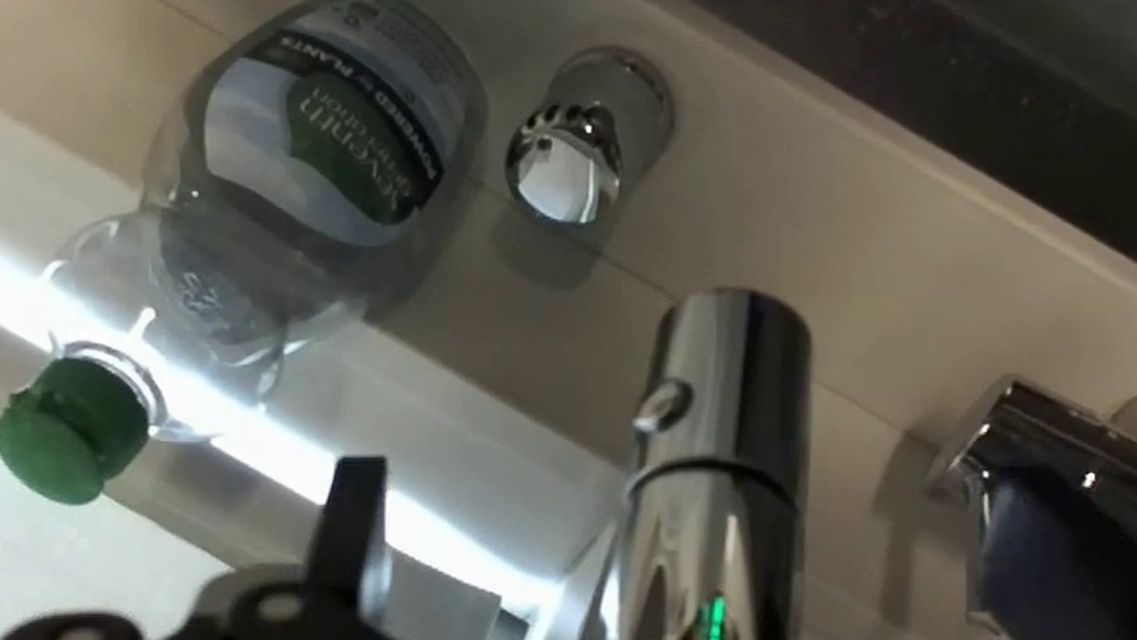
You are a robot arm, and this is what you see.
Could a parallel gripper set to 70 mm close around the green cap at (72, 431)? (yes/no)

Yes

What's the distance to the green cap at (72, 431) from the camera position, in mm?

It's about 252 mm away.

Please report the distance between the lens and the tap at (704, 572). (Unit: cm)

Roughly 15.7 cm.

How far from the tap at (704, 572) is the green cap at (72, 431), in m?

Around 0.157 m, point to point.

